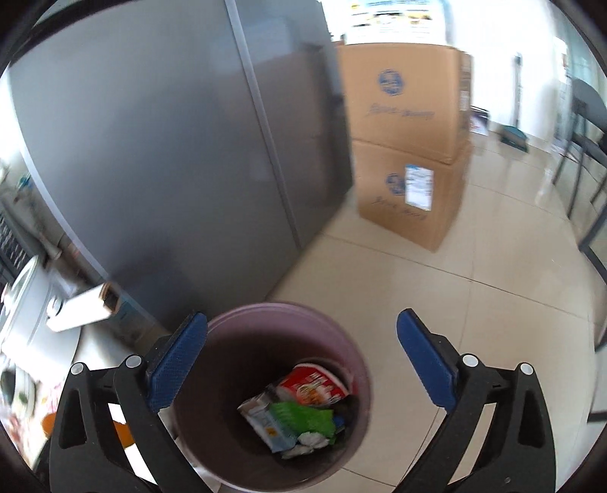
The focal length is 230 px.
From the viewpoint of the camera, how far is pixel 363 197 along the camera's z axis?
0.79 metres

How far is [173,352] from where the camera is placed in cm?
7.3

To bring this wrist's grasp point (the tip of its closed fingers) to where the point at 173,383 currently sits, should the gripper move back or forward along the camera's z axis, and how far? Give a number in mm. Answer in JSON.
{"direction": "back", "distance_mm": 61}

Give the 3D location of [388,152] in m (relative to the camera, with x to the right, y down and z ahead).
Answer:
(0.242, -0.271, 0.594)

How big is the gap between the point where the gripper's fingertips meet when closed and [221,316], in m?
0.23

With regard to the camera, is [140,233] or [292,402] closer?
[140,233]

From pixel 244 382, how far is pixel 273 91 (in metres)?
0.63

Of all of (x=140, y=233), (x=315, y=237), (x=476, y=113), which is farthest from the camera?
(x=476, y=113)

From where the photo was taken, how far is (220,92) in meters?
0.34

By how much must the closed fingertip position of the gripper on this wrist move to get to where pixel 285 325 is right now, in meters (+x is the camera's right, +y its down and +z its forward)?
(-0.029, 0.083, 0.215)

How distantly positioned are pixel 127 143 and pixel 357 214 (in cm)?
78.5

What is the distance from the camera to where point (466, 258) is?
633 millimetres

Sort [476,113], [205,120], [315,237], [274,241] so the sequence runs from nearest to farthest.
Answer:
[205,120], [274,241], [315,237], [476,113]

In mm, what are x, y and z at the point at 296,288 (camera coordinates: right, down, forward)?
(-22, 122, 690)

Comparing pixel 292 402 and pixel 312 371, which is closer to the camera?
pixel 292 402

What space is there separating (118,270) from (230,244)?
241 mm

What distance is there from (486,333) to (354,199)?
71.1 centimetres

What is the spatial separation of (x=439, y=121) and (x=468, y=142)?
24.6cm

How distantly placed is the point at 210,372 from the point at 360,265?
0.53 metres

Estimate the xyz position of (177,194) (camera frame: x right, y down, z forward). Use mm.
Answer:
(-207, -87, 338)

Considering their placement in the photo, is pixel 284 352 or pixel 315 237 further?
pixel 315 237

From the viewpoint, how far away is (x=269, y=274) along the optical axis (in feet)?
2.04

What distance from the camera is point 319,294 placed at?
662 millimetres

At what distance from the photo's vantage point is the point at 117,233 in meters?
0.26

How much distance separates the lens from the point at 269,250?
593mm

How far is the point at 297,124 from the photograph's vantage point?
21.56 inches

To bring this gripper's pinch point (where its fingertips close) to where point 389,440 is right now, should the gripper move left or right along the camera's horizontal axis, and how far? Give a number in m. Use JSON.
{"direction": "right", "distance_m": 0.185}
